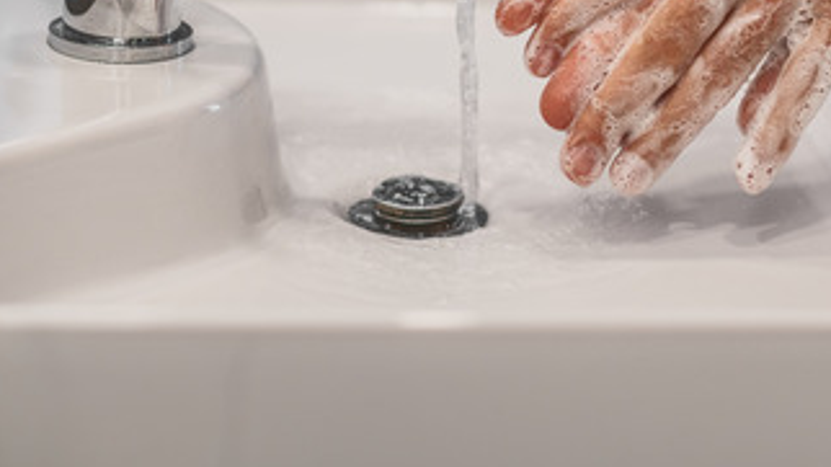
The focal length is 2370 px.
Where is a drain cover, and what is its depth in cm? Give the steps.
Position in the image: (416, 210)
Edges: (352, 207), (489, 212)
Apparent span = sqrt((489 - 352)^2 + (212 - 207)^2) = 137 px
Actual span: about 4.9 cm
Depth = focal length * actual span / apparent span = 2370 * 4.9 / 137 = 84.8 cm
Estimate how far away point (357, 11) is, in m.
1.083
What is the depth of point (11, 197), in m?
0.761
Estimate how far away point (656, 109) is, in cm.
83.6
